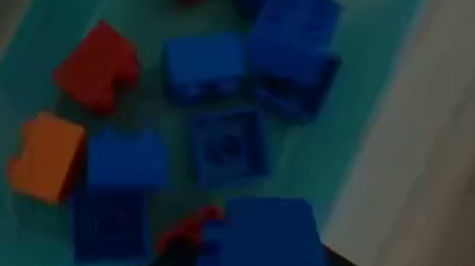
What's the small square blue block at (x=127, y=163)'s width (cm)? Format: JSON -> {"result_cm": 2.1}
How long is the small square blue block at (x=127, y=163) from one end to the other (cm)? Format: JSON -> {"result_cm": 3.1}
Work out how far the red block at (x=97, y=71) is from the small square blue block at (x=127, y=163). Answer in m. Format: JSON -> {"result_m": 0.039}
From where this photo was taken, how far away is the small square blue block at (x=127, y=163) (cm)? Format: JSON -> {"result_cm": 19.5}
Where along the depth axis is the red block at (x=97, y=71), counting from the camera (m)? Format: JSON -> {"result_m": 0.195}
